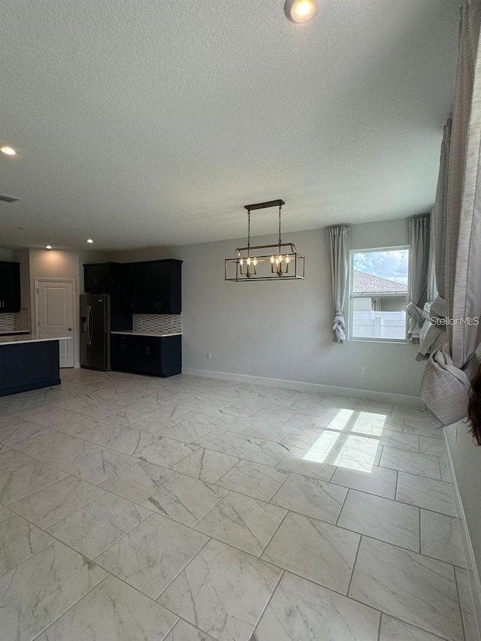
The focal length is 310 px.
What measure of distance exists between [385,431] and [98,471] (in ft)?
10.3

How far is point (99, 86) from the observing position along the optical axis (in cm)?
181

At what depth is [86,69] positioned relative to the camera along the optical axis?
1.68m

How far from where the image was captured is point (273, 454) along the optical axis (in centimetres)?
309

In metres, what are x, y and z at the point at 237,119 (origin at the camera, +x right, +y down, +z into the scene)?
(-0.02, -1.41, 2.15)

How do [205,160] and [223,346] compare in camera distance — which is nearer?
[205,160]

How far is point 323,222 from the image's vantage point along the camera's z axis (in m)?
4.86

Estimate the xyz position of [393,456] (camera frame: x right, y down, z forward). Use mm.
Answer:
(1521, 1353, 3047)

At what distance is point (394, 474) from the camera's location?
2715mm

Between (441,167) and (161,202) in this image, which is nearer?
(441,167)

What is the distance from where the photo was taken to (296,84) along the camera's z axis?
1.81 metres

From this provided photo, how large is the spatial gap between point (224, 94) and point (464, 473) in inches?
116

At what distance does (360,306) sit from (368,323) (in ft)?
0.99

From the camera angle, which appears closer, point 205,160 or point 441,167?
point 441,167

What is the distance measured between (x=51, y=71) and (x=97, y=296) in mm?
5870

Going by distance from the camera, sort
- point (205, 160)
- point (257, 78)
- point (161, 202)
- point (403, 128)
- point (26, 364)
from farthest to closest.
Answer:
point (26, 364)
point (161, 202)
point (205, 160)
point (403, 128)
point (257, 78)

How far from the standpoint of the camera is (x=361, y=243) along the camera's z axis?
491cm

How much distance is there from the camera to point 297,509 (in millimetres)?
2242

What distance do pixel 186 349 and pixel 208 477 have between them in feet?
14.1

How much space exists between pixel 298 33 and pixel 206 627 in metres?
2.82

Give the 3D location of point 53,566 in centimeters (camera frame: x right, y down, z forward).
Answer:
(-106, 139, 173)

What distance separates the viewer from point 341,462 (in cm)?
294

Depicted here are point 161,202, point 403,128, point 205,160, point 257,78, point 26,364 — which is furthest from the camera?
point 26,364
